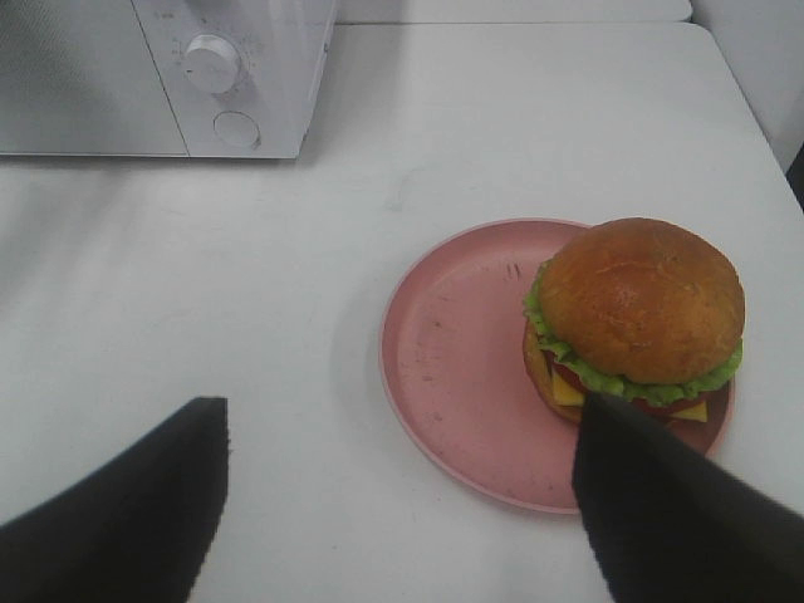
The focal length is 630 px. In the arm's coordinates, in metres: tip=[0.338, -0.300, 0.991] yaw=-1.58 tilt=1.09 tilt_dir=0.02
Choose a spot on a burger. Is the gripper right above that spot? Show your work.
Burger: pixel (633, 320)
Where the gripper would land: below the image
Offset right in the image ~ 0.113 m
Offset up in the image ~ 0.132 m
Image right, in the arm's axes = (cos(yaw), sin(yaw)) = (cos(-1.58), sin(-1.58)) = (-0.009, -1.000)
Image up, in the arm's axes = (-sin(yaw), cos(yaw)) = (1.000, -0.009)
Move = offset right * image right + offset up * image up = 0.113 * (-0.009, -1.000) + 0.132 * (1.000, -0.009) = (0.131, -0.114) m
Goal = tip + move = (0.338, -0.300) + (0.131, -0.114) = (0.469, -0.414) m
Length of the move = sqrt(0.131**2 + (-0.114)**2) = 0.174 m
Lined up (within 0.02 m)? 0.174 >= 0.02, so no
